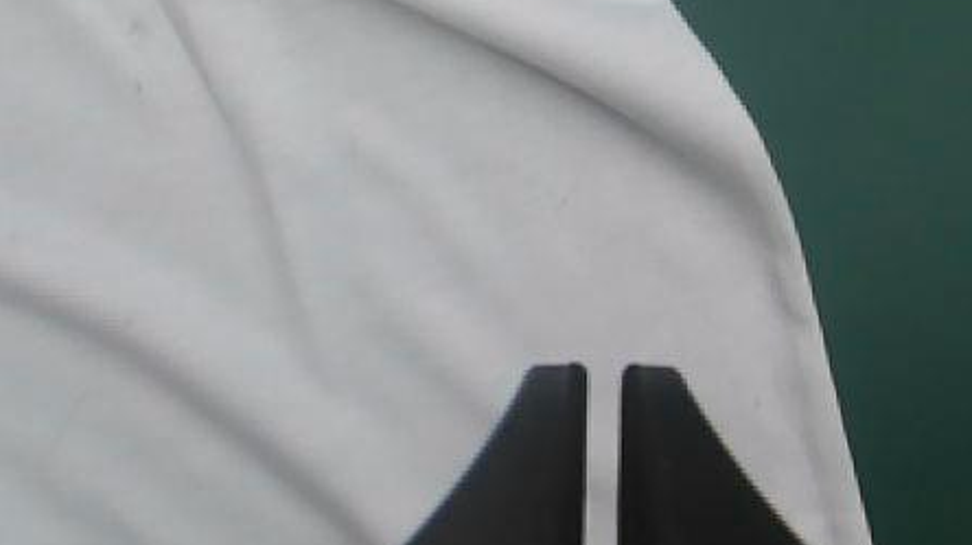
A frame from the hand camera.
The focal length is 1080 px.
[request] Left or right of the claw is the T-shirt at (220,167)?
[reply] left
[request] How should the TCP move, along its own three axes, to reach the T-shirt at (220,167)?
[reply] Left: 97 millimetres, down: 27 millimetres and forward: 156 millimetres
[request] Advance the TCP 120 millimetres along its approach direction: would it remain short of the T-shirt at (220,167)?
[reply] Yes
